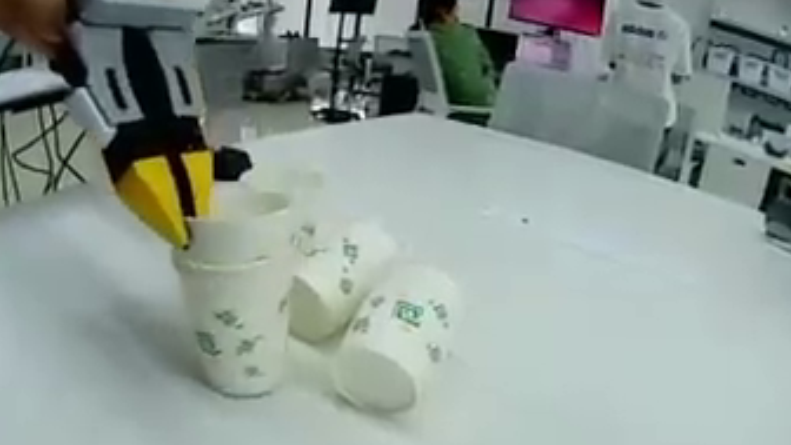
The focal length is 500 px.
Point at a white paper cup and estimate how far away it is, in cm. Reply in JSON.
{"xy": [394, 347], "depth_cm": 26.5}
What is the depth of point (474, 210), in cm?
64.9
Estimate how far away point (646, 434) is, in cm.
28.1
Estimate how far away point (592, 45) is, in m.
3.159
